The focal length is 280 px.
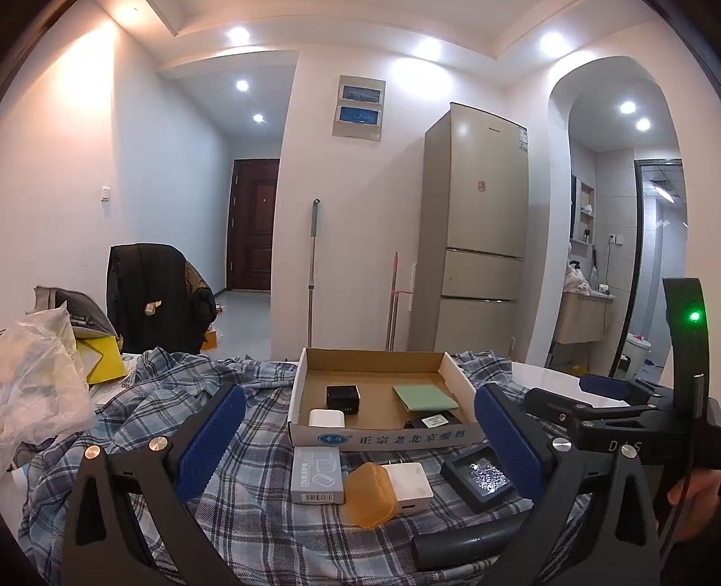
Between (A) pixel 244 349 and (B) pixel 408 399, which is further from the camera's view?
(A) pixel 244 349

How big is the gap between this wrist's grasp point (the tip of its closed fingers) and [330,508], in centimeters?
16.5

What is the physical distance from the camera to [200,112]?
7.411 feet

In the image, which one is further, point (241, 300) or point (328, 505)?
point (241, 300)

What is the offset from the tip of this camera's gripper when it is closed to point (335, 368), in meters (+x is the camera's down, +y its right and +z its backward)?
(0.071, -0.040, -0.318)

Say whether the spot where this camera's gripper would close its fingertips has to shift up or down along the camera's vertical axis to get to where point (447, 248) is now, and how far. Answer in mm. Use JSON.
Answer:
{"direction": "up", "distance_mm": 316}

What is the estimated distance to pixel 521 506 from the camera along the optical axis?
0.604 feet

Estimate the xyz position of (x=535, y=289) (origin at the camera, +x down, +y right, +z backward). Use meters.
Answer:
(-0.102, 1.169, -1.583)

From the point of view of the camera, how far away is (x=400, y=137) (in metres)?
1.614

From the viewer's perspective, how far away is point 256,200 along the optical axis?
398.5 cm

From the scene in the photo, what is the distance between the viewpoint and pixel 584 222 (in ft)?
6.390

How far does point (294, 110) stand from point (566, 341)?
2.569m

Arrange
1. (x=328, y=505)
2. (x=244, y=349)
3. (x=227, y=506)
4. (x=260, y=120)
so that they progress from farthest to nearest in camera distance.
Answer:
(x=260, y=120), (x=244, y=349), (x=328, y=505), (x=227, y=506)

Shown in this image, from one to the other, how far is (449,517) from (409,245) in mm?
1722

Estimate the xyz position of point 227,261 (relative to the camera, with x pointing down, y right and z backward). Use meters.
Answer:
(-0.711, -2.185, -4.149)

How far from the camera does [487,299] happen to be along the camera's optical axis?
4.658ft

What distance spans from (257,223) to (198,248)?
126.8cm

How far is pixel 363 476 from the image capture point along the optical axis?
0.209 meters

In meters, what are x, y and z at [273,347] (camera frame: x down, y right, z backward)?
(0.296, -0.601, -1.836)

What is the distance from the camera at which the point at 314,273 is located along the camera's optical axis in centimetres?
175.1

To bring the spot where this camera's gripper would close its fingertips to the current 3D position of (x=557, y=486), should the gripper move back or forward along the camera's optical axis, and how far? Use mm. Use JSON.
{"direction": "back", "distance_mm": 85}

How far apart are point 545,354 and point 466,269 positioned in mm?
1011

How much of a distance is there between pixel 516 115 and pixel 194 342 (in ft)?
9.116

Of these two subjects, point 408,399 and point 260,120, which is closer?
point 408,399

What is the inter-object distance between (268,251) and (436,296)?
11.148ft

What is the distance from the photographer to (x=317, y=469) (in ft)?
0.740

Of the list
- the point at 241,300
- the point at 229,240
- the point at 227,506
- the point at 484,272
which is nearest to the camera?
the point at 227,506
